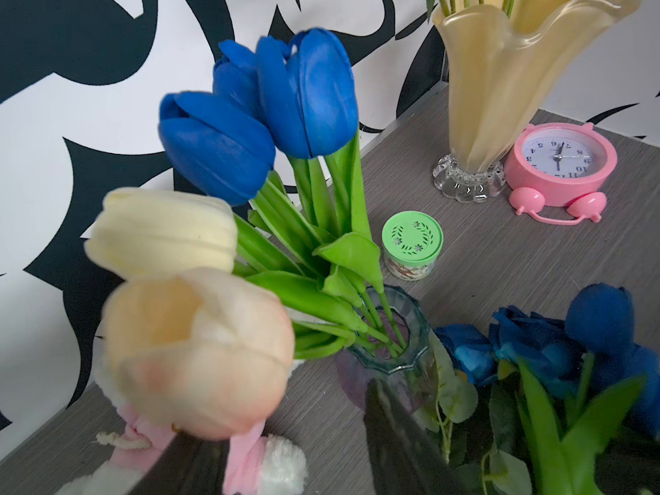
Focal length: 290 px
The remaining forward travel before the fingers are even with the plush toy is 3.0 inches.
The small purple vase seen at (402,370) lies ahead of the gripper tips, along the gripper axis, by 2.9 inches.
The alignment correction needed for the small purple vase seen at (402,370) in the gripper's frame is 2.9 inches right and 3.1 inches down.
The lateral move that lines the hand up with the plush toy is 0.9 inches left.
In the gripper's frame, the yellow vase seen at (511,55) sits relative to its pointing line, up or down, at 4.0 inches up.
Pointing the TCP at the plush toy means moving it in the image down.
